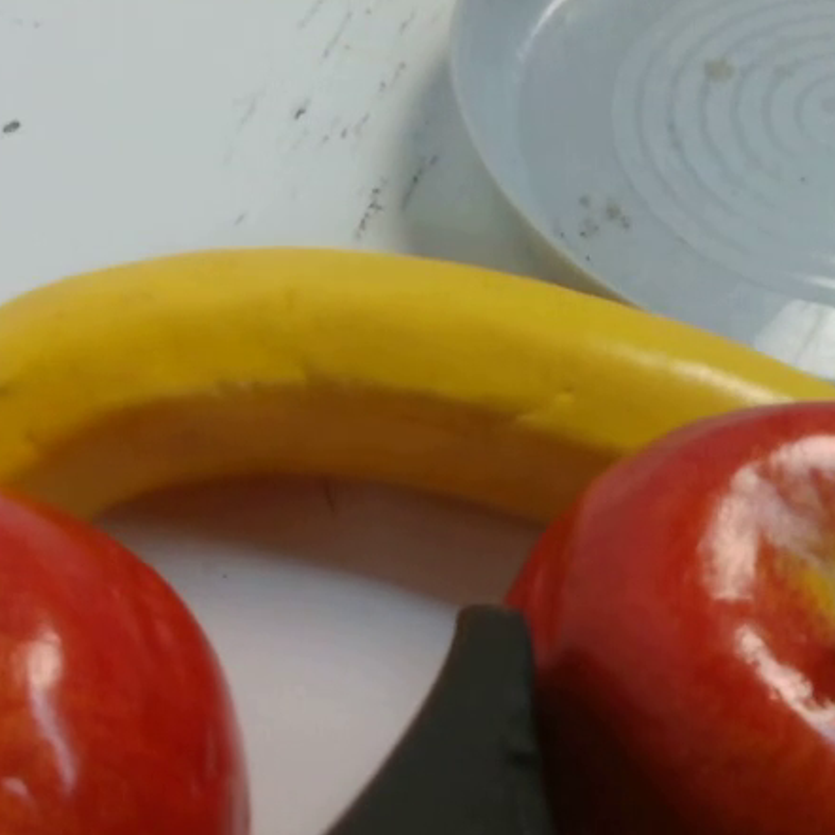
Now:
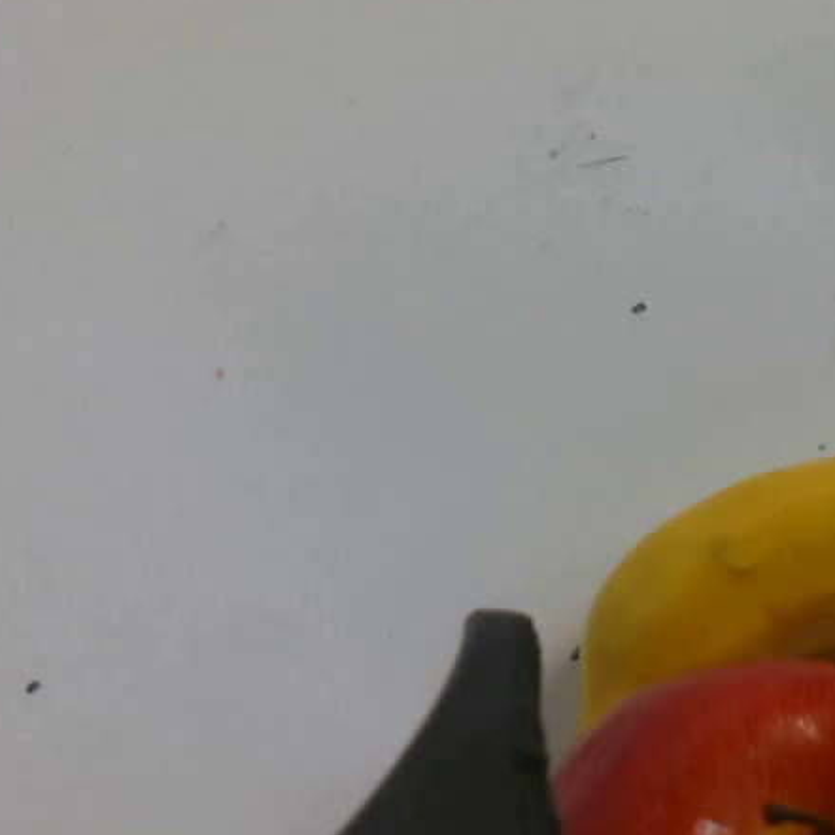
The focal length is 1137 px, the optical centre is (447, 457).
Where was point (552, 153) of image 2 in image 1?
out of view
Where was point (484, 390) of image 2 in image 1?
out of view
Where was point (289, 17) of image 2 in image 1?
out of view
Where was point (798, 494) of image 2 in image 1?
[80, 296]
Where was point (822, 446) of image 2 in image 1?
hidden
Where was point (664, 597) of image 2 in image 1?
out of view
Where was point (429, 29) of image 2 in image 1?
out of view
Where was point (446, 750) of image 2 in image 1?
on the gripper
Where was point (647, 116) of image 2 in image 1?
out of view
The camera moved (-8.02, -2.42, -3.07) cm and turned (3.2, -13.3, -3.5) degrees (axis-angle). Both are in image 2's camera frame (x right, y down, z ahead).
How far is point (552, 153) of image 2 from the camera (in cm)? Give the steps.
In image 1: out of view, so can't triangulate
Estimated depth ≈ 34.0 cm
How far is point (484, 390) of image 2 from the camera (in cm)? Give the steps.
In image 1: out of view, so can't triangulate
Estimated depth ≈ 29.3 cm
